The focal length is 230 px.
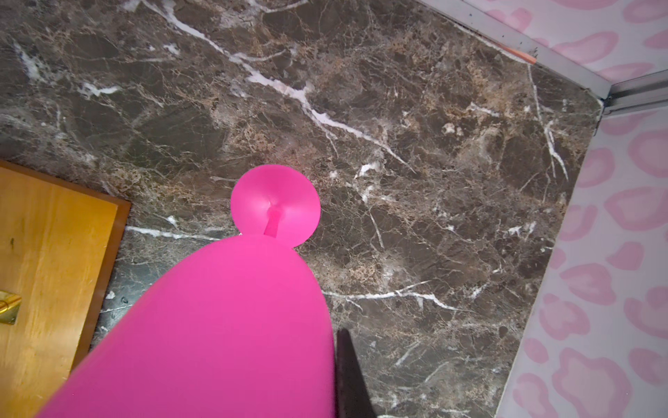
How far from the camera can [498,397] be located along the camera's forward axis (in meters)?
0.346

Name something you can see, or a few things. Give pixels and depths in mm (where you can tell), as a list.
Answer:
- counter (433, 181): 275 mm
- pink wine glass (223, 326)

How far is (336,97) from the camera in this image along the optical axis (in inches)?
9.48

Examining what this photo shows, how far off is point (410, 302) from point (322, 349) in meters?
0.255

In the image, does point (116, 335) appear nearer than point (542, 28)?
Yes

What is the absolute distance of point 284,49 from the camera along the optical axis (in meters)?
0.225

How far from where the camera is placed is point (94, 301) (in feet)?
0.685

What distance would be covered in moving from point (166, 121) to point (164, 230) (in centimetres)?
9.5

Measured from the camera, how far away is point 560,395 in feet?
1.136

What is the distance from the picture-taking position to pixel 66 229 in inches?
7.61

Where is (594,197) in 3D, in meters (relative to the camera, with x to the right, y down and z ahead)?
(0.400, -0.019, 0.355)

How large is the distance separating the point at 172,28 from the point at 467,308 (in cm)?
43.4

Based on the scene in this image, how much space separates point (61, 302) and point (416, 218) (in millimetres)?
348

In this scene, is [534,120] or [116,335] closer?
[116,335]

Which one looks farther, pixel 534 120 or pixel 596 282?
pixel 596 282

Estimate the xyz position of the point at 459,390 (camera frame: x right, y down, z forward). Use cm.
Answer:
(18.0, 23.7, 32.8)

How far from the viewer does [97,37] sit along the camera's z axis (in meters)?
0.196

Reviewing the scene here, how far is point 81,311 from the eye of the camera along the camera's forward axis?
0.205 m
